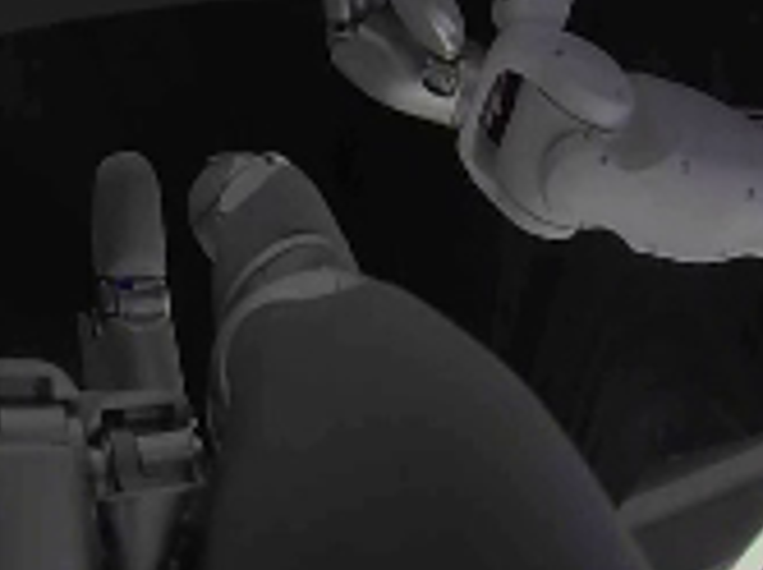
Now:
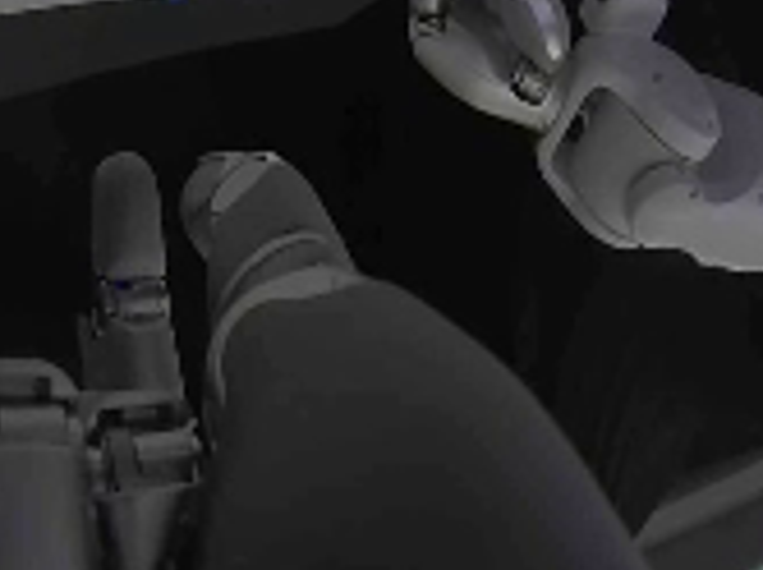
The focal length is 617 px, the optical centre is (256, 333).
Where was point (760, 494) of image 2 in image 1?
[731, 488]
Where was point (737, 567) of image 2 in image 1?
[705, 559]
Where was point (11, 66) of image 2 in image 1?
out of view
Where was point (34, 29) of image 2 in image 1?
out of view
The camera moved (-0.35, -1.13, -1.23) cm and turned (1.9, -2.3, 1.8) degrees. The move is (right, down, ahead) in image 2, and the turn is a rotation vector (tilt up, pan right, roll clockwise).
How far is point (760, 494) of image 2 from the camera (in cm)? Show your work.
Match in image 1: (731, 488)
Lens distortion: too large to triangulate
Estimated depth ≈ 222.6 cm
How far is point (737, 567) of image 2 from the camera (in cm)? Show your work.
Match in image 1: (705, 559)
Lens distortion: too large to triangulate
Estimated depth ≈ 205.3 cm
